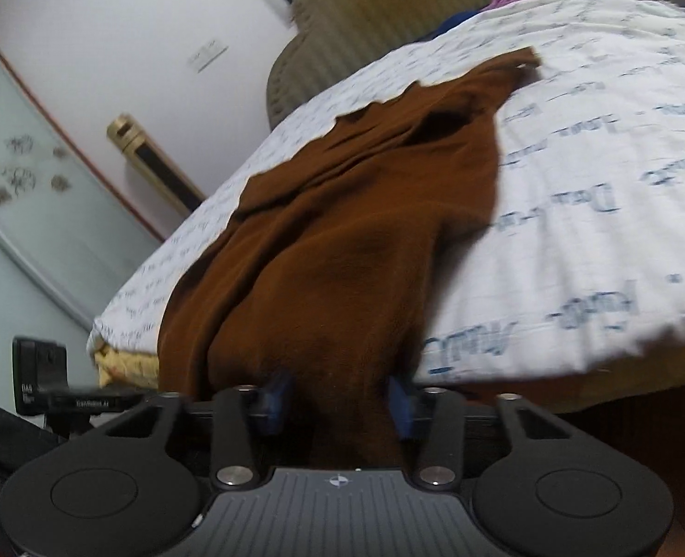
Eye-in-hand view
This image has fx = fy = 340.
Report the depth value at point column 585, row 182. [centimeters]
14.4 centimeters from the camera.
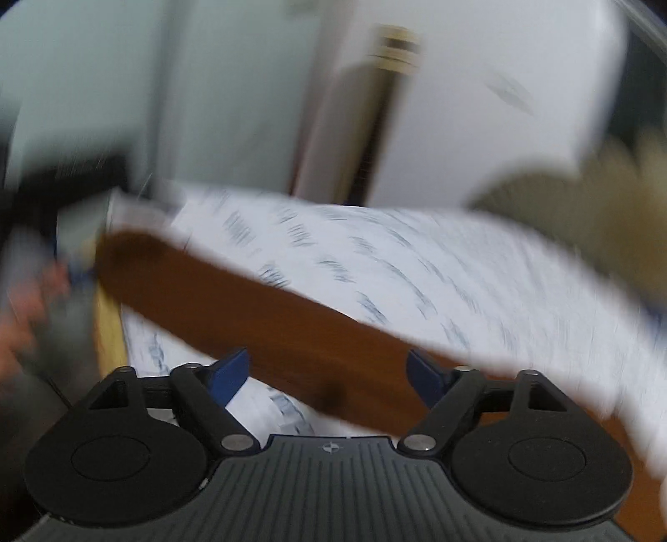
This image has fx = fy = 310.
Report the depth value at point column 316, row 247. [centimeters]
34.5 centimeters from the camera.
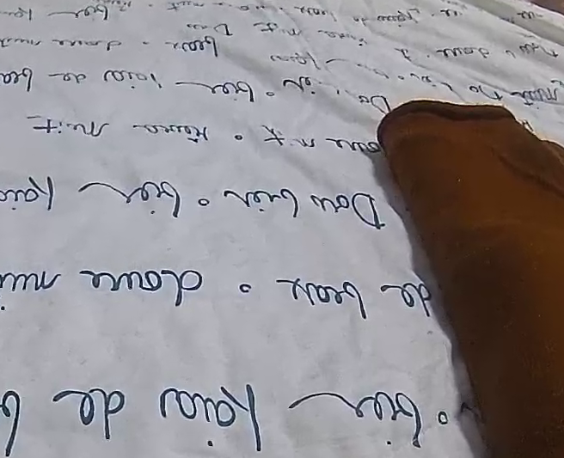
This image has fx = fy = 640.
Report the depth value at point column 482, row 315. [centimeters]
26.7 centimeters from the camera.
